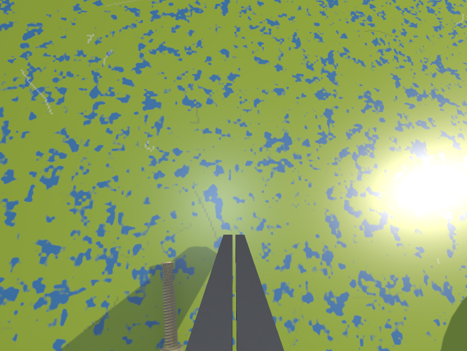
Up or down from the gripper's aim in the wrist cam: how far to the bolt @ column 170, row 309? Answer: 0.6 inches down
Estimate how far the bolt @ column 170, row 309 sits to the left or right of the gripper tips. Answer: 0.7 inches to the left
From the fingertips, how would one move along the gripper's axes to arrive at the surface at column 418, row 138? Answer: 3.0 inches to the right, 0.7 inches up, 1.7 inches forward
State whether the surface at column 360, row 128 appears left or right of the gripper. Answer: right
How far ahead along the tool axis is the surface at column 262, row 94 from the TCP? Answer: 1.9 inches
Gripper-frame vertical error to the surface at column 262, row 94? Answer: 1.4 inches up
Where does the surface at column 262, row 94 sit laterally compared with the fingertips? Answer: 0.5 inches to the right
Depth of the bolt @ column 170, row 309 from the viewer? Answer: 3.2 inches
